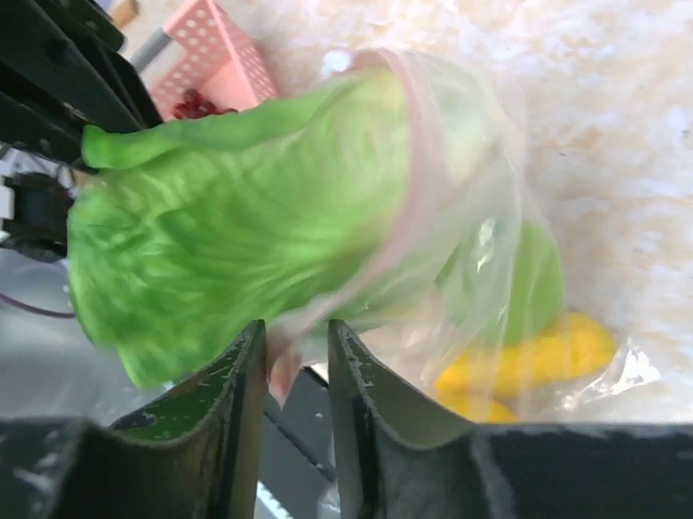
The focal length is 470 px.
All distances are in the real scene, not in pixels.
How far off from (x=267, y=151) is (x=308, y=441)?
1.112 ft

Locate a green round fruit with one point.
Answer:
(535, 282)

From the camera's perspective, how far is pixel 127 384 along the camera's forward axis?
538mm

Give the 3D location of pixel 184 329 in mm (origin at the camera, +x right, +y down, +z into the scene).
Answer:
(-56, 24, 157)

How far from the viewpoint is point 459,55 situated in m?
0.409

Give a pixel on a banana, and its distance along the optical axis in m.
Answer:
[544,351], 0.337 m

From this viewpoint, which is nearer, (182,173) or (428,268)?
(182,173)

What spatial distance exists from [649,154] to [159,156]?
0.330 meters

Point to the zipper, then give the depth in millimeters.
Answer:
(429, 162), 160 millimeters

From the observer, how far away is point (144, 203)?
0.148 metres

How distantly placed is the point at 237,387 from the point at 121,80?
0.531 ft

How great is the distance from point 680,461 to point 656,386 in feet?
1.124

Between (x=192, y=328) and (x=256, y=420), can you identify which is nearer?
(x=256, y=420)

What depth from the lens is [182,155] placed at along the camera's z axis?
0.151 m

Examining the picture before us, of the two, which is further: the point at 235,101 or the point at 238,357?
the point at 235,101

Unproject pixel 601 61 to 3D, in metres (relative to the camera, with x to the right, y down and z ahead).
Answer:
(0.187, -0.146, 0.358)

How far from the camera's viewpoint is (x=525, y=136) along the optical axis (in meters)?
0.375

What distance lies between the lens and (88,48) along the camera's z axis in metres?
0.169

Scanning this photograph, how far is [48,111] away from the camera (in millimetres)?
145

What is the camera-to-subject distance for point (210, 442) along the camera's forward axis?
0.201 feet
